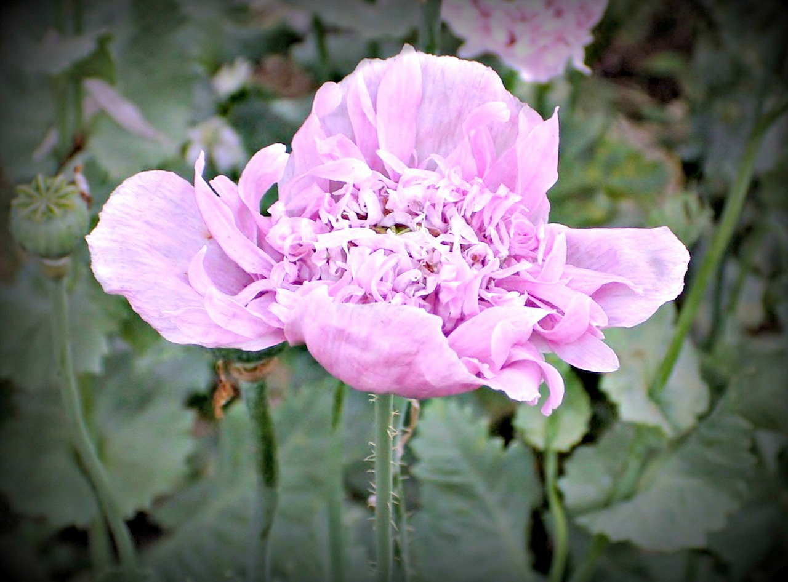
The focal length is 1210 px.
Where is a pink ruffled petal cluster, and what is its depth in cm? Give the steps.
Position in the image: (391, 241)
Endpoints: (93, 231), (684, 255)
Size in pixels = √((684 − 93)² + (255 − 231)²) = 591 px
Real size ≈ 11.1 cm
Depth = focal length × real size ÷ size in pixels = 1210 × 11.1 ÷ 591 = 22.7 cm
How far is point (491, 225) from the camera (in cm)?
23.3
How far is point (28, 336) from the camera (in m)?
0.331
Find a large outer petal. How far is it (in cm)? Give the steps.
Position in the image: (431, 115)
Endpoints: (298, 129), (530, 108)
Size in pixels = √((530 − 298)² + (129 − 108)²) = 233 px
Real size ≈ 4.6 cm
Depth = focal length × real size ÷ size in pixels = 1210 × 4.6 ÷ 233 = 23.9 cm
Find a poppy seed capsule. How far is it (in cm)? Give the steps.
Position in the image: (49, 216)
Endpoints: (39, 174), (58, 258)
Size in pixels = √((58 − 39)² + (258 − 174)²) = 86 px
Real size ≈ 1.9 cm
Depth = focal length × real size ÷ size in pixels = 1210 × 1.9 ÷ 86 = 26.7 cm
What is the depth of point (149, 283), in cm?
22.0
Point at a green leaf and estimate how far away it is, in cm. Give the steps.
Position in the image: (683, 490)
Endpoints: (612, 540), (751, 439)
Size in pixels = √((751 − 612)² + (540 − 439)²) = 172 px
Real size ≈ 4.9 cm
Depth = focal length × real size ÷ size in pixels = 1210 × 4.9 ÷ 172 = 34.5 cm
